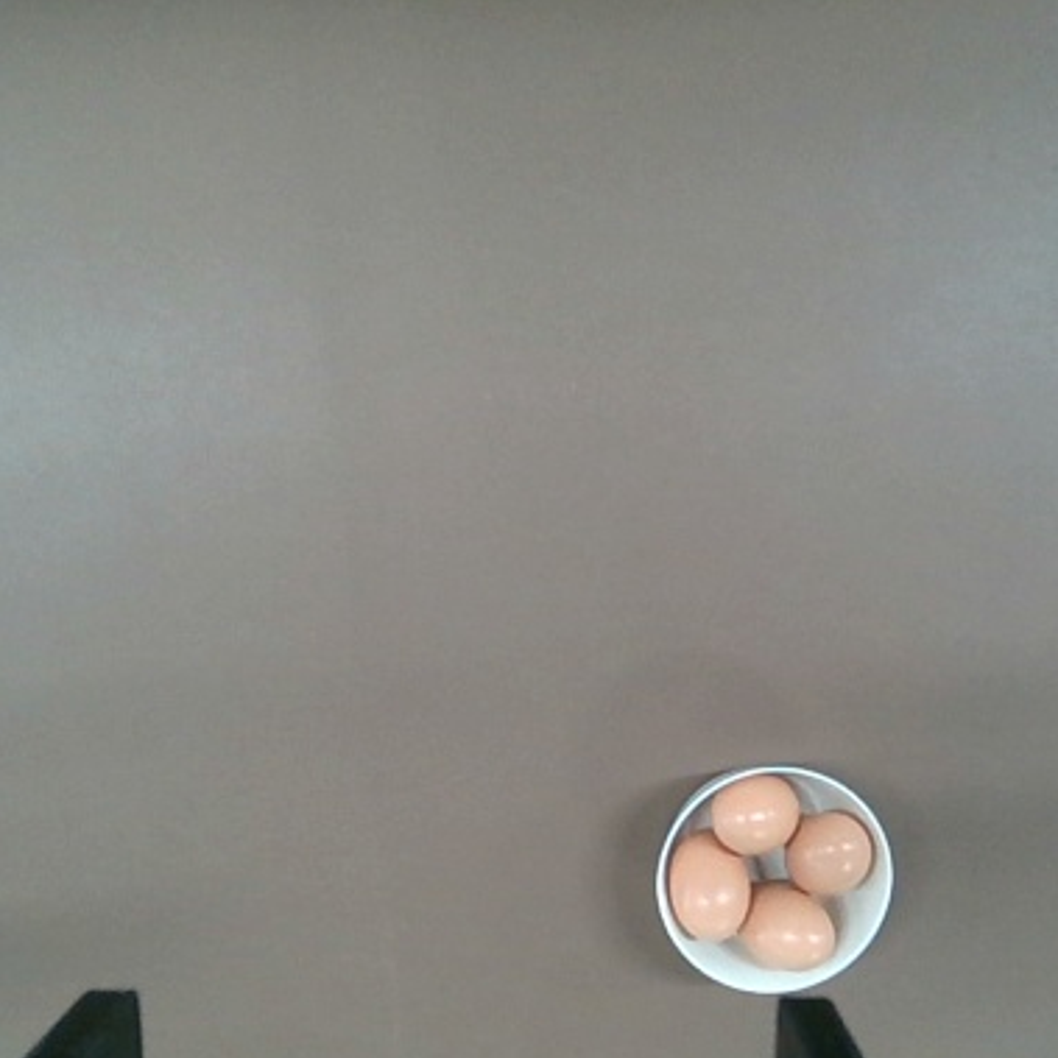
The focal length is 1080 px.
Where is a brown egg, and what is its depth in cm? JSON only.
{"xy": [791, 936], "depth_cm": 52.4}
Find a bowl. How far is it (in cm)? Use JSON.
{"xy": [858, 914], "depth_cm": 53.8}
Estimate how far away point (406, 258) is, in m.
0.538
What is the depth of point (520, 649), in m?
0.565
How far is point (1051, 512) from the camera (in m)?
0.558
